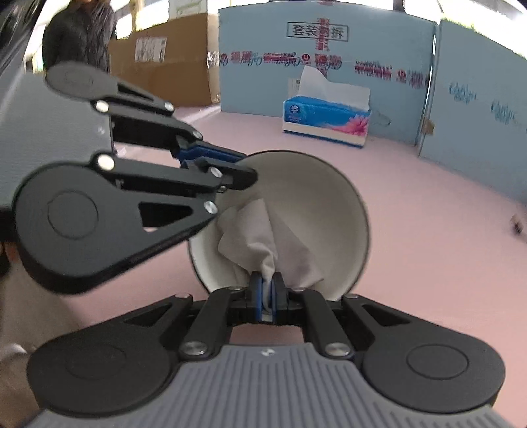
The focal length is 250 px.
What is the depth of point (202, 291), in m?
0.175
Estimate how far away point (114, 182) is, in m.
0.080
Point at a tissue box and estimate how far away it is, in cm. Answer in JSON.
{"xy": [308, 116], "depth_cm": 39.9}
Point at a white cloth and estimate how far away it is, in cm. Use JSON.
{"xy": [257, 239], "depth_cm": 13.9}
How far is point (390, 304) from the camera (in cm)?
16.5
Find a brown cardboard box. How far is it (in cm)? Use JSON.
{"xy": [171, 60], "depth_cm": 54.8}
